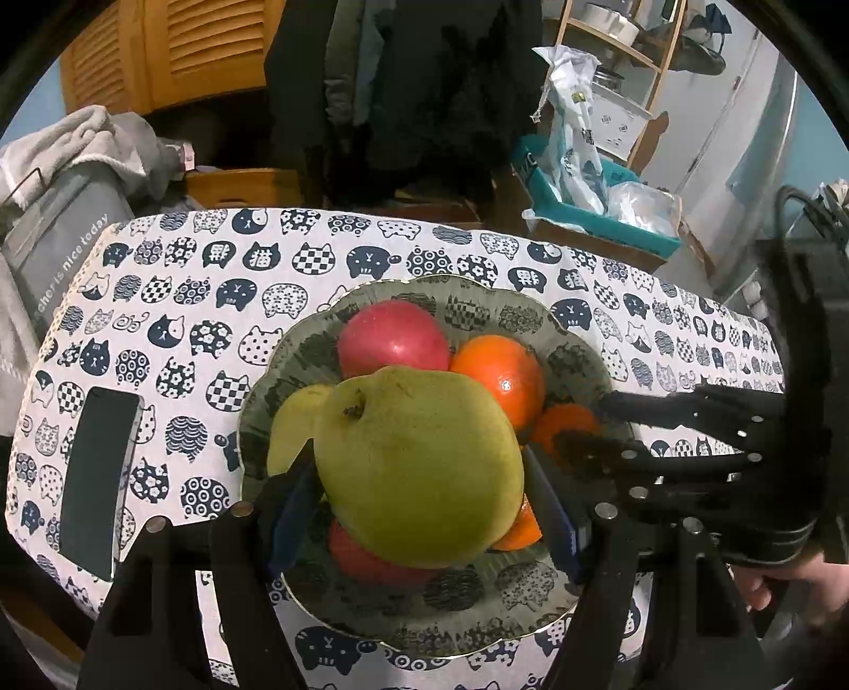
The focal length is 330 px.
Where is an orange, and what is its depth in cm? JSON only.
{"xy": [499, 362], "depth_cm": 19.3}
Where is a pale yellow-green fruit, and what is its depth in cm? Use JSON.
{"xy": [419, 458], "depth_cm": 8.0}
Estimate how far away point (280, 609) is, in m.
0.145
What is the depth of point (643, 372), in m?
0.278
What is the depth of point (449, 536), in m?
0.080
